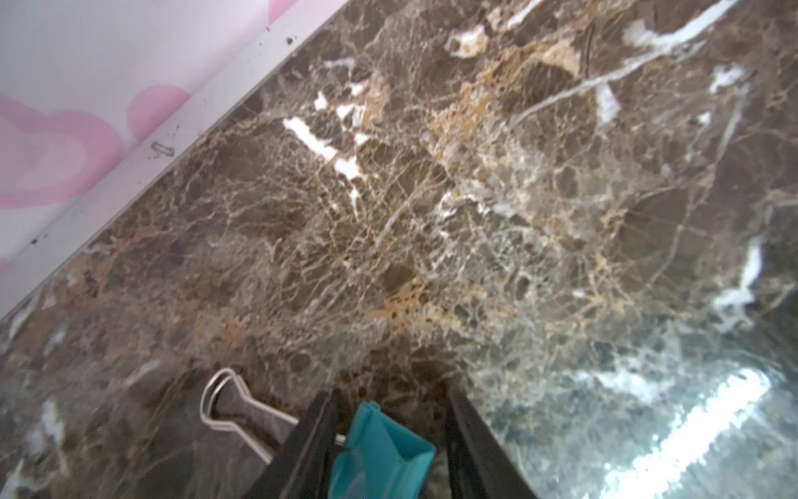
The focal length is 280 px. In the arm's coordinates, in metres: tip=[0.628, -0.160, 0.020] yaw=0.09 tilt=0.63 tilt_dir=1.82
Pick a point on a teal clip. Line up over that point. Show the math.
Teal clip: at (380, 448)
Spot straight below the gripper: (390, 407)
Gap right in the image ≈ -0.003 m
Gap up in the image ≈ -0.009 m
Image right, in the arm's axes = (cos(yaw), sin(yaw)) = (cos(0.09), sin(0.09)) = (0.996, 0.090)
Image up, in the arm's axes = (-sin(yaw), cos(yaw)) = (-0.090, 0.996)
Move = gap right × image right + gap up × image up = -0.003 × (0.996, 0.090) + (-0.009) × (-0.090, 0.996) = (-0.002, -0.009) m
Goal = tip + move = (0.628, -0.160) + (-0.002, -0.009) = (0.626, -0.169) m
Distance to move = √((-0.002)² + (-0.009)²) = 0.009 m
Lined up to begin with (within 0.02 m)? 0.009 < 0.02, so yes
